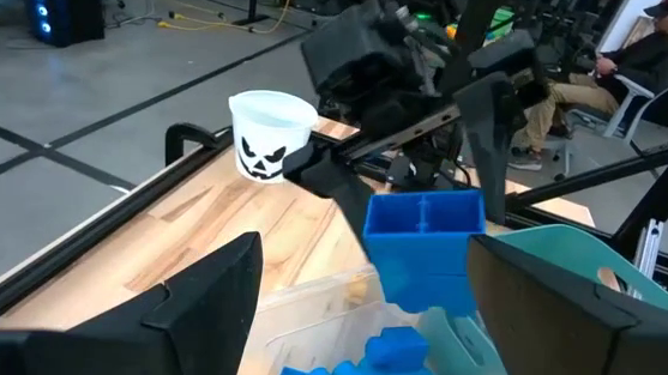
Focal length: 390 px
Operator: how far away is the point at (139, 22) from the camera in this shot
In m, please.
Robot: The camera is 3.88 m from the point at (139, 22).
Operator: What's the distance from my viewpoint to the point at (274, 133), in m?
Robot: 0.61 m, roughly.
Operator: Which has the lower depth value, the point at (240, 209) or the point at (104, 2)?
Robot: The point at (240, 209) is the nearer one.
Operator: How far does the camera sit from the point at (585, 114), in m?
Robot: That's 2.76 m.
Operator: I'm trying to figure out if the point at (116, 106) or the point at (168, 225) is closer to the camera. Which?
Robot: The point at (168, 225) is the nearer one.
